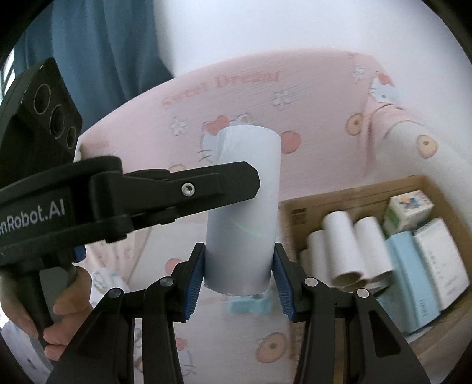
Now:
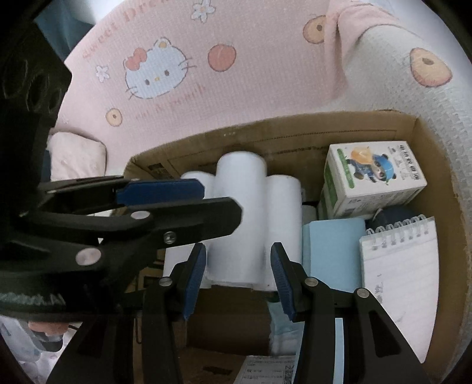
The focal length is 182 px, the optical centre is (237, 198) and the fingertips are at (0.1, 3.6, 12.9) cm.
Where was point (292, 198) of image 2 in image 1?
[376, 228]
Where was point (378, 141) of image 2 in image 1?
[408, 192]
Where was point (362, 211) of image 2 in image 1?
[409, 227]
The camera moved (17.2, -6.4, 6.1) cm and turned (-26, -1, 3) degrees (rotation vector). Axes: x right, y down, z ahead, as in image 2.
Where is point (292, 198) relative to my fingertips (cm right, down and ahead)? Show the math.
In image 1: (376, 228)
Lens distortion: too large to triangulate
Depth ≈ 14.5 cm
Right of the camera = (x - centre x) * depth / focal length = (292 - 237) * 14.5 / 182 = 4.4 cm
Down from the camera = (y - centre y) * depth / focal length = (198 - 198) * 14.5 / 182 = 0.0 cm
From the fingertips = (right, down, depth) - fingertips = (4.4, 0.0, 14.5) - (0.1, 3.6, 12.9) = (4.3, -3.6, 1.6) cm
Between the fingers? no
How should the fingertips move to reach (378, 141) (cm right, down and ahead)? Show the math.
In image 1: (408, 192)
Lens distortion: too large to triangulate
Depth ≈ 11.1 cm
Right of the camera ≈ 11.7 cm
Down from the camera ≈ -4.8 cm
From the fingertips = (right, down, depth) - fingertips = (11.7, -4.8, 11.1) - (0.1, 3.6, 12.9) = (11.6, -8.4, -1.8) cm
Between the fingers? no
